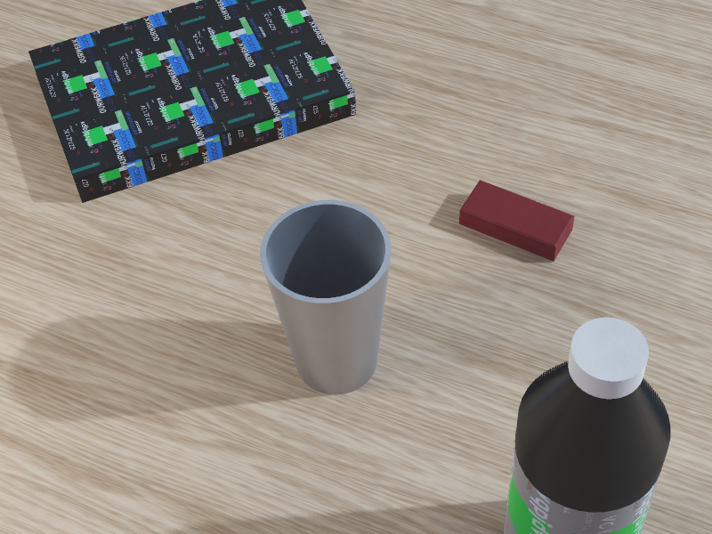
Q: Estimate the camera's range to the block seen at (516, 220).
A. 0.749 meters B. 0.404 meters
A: A
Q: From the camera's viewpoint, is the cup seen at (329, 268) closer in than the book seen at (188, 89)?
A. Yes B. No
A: A
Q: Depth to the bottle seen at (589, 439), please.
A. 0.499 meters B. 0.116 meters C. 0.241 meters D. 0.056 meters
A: A
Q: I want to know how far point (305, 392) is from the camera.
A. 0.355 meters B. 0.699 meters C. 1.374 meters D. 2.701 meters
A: B
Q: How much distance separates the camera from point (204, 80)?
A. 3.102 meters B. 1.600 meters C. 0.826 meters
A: C
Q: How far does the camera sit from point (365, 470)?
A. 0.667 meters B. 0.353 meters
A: A
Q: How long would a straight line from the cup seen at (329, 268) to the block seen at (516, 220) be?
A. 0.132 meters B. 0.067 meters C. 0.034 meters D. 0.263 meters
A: A
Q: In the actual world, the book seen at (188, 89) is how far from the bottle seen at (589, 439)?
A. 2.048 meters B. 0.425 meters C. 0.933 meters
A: B
